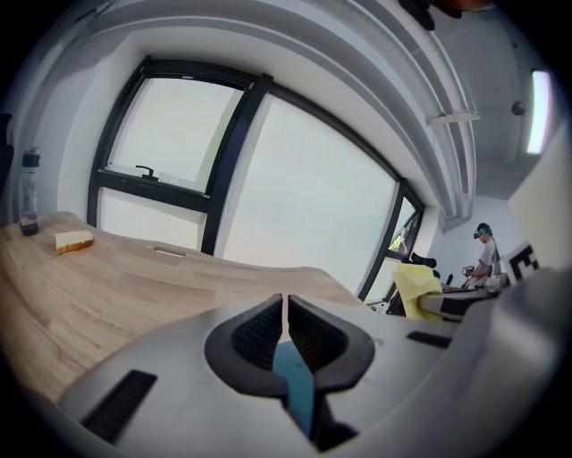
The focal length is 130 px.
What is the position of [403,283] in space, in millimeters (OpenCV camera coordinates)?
(189, 87, 166)

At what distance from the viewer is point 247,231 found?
87.8 centimetres

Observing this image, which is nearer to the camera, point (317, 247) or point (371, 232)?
point (317, 247)

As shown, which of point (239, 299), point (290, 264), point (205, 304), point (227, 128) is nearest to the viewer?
point (205, 304)

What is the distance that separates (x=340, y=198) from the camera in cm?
106.4

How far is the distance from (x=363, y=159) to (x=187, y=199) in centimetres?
141.5

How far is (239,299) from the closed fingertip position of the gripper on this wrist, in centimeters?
26.0

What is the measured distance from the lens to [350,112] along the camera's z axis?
719mm

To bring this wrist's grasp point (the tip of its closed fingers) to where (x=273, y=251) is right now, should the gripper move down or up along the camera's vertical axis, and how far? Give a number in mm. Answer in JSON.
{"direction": "down", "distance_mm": 115}

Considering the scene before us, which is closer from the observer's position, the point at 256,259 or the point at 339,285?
the point at 339,285

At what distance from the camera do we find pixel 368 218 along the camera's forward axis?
1241 millimetres

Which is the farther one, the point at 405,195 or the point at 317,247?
the point at 405,195

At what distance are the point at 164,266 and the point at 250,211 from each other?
0.610m

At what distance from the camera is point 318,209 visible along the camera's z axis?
1019mm

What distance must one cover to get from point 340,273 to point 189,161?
1556 millimetres

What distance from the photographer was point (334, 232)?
3.680ft

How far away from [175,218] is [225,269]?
0.559 metres

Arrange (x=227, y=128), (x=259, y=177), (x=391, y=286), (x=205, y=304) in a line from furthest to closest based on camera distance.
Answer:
(x=391, y=286)
(x=259, y=177)
(x=227, y=128)
(x=205, y=304)

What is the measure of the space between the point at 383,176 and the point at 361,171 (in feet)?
1.240

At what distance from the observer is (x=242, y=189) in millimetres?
807

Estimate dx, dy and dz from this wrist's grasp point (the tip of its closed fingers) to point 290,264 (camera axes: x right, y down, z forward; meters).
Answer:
(0.033, 0.228, 0.939)

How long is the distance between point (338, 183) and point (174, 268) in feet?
3.740

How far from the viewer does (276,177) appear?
86.0 centimetres

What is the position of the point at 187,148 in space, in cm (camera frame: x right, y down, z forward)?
(-58.0, -47.6, 63.1)

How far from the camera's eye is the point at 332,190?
1024 mm

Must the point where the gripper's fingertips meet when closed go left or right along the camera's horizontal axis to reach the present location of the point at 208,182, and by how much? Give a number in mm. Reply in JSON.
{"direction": "left", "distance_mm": 426}

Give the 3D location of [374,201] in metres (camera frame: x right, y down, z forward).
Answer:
(0.910, -0.278, 1.221)
